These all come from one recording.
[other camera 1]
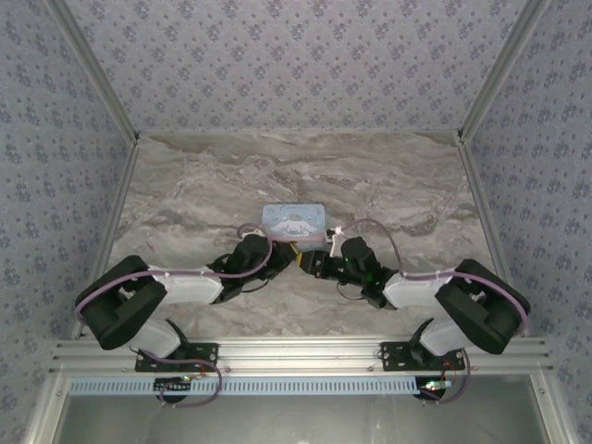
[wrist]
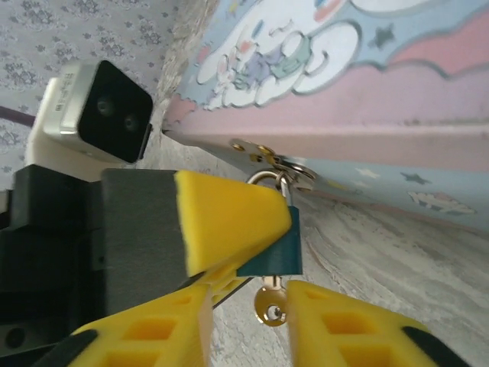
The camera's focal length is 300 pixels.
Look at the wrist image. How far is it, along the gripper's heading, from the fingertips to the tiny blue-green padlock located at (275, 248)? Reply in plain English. Looks like 1.5 cm.
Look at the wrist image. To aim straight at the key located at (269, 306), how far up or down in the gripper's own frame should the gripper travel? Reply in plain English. A correction of 1.2 cm down.
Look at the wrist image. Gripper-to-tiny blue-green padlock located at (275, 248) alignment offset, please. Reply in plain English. Move 0.9 cm to the right and 0.7 cm up to align with the tiny blue-green padlock located at (275, 248).
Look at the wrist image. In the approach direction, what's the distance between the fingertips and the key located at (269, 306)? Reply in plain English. 0.7 cm in the pointing direction.
